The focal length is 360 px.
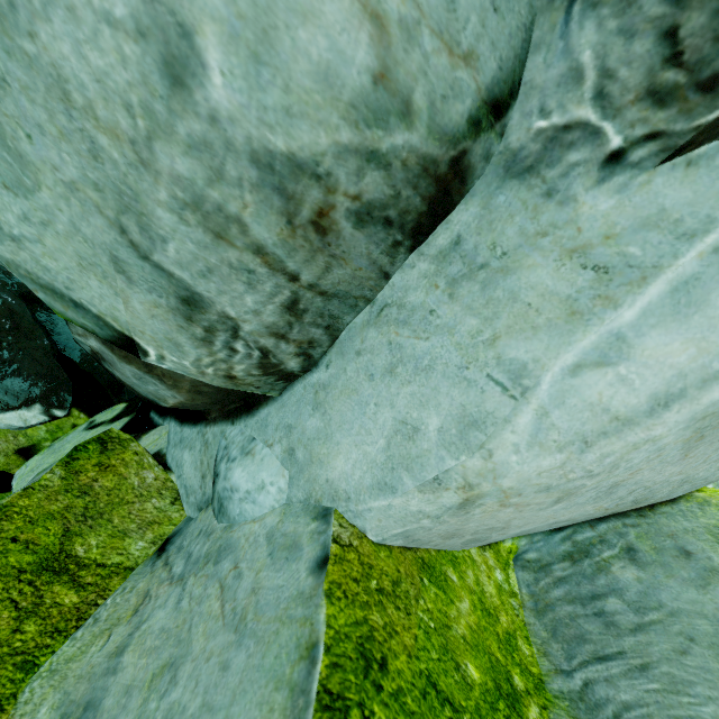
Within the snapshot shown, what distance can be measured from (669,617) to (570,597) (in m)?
0.28

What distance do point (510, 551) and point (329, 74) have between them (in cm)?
173

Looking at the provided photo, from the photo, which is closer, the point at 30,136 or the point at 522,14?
the point at 522,14

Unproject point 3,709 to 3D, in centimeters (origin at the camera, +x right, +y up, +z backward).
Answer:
(-100, -98, -101)

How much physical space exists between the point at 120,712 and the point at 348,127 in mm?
1449

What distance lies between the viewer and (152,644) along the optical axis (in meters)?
1.05

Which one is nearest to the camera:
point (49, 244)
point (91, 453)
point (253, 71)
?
point (253, 71)

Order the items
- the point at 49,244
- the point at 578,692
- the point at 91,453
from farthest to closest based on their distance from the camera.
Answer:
1. the point at 91,453
2. the point at 578,692
3. the point at 49,244

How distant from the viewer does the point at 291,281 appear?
2.82ft

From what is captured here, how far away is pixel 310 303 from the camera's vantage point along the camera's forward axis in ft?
3.06

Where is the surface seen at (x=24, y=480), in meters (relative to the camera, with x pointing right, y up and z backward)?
(-2.98, -1.07, -3.19)

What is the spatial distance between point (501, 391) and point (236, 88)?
75cm

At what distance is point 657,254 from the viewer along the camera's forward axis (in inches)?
27.3

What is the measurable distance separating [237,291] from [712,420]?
1128 millimetres

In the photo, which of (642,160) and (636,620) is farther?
(636,620)

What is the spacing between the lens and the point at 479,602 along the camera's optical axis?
3.97 feet

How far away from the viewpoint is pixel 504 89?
689mm

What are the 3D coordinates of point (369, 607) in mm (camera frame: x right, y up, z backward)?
(23, -605, -878)

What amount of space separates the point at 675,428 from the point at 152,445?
9.54 feet

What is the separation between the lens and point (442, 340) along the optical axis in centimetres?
90

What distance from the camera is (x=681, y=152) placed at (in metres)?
0.67

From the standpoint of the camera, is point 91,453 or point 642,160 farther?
point 91,453

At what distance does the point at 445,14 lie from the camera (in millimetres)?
588
